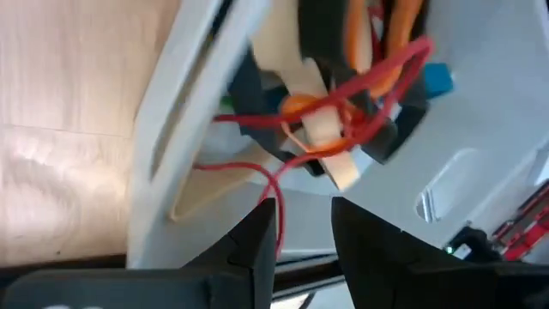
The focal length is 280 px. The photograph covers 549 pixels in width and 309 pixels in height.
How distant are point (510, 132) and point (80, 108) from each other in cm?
22.5

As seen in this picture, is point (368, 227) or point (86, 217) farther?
point (86, 217)

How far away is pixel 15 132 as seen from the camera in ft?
0.36

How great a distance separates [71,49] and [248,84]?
6.9cm

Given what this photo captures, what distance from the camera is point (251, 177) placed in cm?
16.6

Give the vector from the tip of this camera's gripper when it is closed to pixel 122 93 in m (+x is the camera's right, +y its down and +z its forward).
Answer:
(-0.077, -0.046, 0.009)

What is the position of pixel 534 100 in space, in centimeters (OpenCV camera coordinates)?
(13.5, -3.0, 14.4)

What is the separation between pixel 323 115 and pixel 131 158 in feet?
0.32

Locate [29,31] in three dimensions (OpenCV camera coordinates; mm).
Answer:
(-84, -43, 94)

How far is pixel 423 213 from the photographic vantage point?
0.19 meters

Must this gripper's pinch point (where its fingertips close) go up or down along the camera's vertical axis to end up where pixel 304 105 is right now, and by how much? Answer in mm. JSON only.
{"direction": "up", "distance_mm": 39}

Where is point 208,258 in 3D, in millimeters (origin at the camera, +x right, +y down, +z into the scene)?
(-15, 22, 61)

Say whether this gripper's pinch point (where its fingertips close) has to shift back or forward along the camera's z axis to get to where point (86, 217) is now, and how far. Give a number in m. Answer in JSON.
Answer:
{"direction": "forward", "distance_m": 0.035}

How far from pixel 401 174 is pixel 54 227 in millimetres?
217

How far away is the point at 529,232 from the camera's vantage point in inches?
168.99

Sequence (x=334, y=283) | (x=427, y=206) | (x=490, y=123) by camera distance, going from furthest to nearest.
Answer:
1. (x=334, y=283)
2. (x=427, y=206)
3. (x=490, y=123)

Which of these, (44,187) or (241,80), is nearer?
(241,80)

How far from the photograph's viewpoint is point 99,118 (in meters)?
0.12

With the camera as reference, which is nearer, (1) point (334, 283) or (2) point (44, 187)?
(2) point (44, 187)

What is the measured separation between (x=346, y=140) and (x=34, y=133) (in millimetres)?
130

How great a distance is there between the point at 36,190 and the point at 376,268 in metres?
0.15

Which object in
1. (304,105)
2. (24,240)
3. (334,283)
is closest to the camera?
(304,105)

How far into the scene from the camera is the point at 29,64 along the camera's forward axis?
0.324ft

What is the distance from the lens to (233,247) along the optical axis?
0.07 meters

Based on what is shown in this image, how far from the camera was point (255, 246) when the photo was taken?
67 millimetres

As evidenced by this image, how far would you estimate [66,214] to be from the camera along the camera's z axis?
0.454 ft

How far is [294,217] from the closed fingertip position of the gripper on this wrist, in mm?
69
